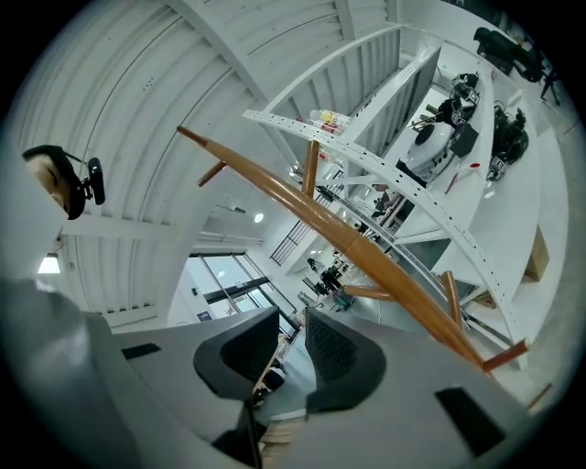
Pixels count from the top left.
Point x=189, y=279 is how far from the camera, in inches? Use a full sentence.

Point x=189, y=279 is at a depth of 119.4 inches.

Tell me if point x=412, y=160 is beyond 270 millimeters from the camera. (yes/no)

yes

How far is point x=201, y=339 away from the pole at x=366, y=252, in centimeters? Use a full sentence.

The real-world distance between point x=201, y=339 and the pole at x=366, y=252 is approximately 15.1 centimeters.

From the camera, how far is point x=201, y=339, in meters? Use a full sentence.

Point x=201, y=339 appears at a camera distance of 0.050 meters.

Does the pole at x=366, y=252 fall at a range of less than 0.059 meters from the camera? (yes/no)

no

